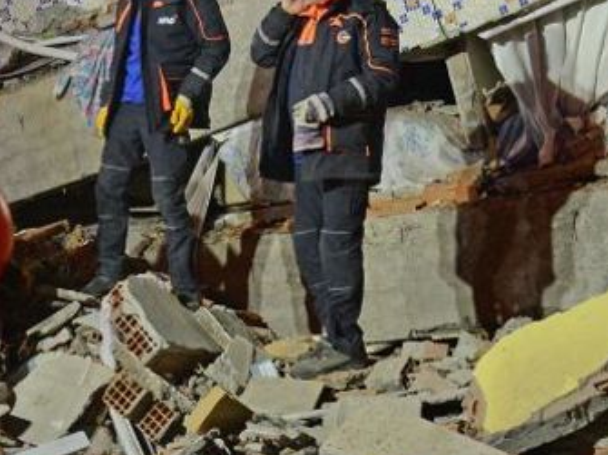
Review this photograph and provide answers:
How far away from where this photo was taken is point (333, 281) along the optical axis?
8.71 metres

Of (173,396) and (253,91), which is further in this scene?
(253,91)

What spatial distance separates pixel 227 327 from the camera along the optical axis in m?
9.24

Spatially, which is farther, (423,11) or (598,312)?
(423,11)

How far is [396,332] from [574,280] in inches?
45.9

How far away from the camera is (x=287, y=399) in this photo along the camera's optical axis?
8.39 metres

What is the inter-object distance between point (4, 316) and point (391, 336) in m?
2.39

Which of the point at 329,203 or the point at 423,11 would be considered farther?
the point at 423,11

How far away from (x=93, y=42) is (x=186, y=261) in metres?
2.36

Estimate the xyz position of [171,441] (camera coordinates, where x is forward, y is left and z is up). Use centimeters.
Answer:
(833, 71, -114)

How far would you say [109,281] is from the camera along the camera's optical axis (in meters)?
9.55

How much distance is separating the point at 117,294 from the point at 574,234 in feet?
8.59

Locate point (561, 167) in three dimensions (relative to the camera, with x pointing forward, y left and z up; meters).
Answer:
(9.63, -1.53, 0.36)

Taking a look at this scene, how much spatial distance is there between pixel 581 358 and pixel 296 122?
195 centimetres

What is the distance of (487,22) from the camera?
1007 cm

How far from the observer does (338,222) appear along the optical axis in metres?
8.64

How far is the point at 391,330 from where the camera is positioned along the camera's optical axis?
970 centimetres

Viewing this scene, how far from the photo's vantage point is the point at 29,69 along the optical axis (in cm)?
1180

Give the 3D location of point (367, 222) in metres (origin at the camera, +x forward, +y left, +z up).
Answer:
(9.77, -0.38, 0.03)

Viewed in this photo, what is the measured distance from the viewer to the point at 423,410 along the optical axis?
8145mm

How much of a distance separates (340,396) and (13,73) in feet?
15.6
